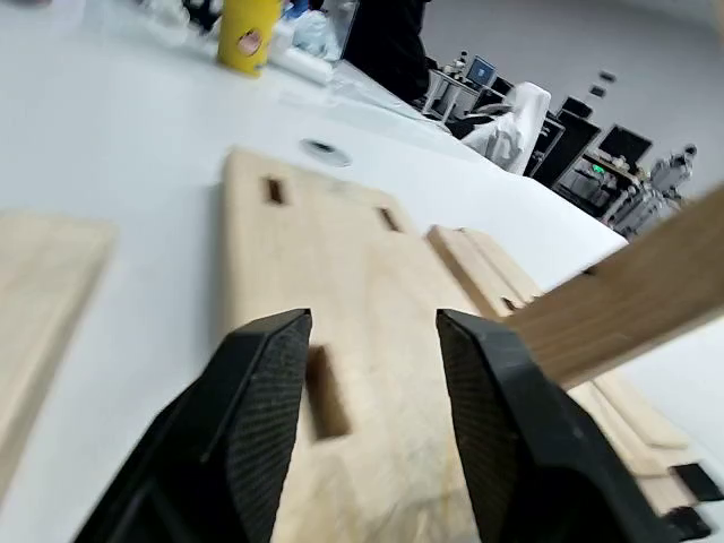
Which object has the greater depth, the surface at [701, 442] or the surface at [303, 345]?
The surface at [701, 442].
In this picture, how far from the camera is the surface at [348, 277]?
17.5 centimeters.
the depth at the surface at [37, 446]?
9.6 centimeters.
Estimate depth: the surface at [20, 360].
10.3 centimeters.
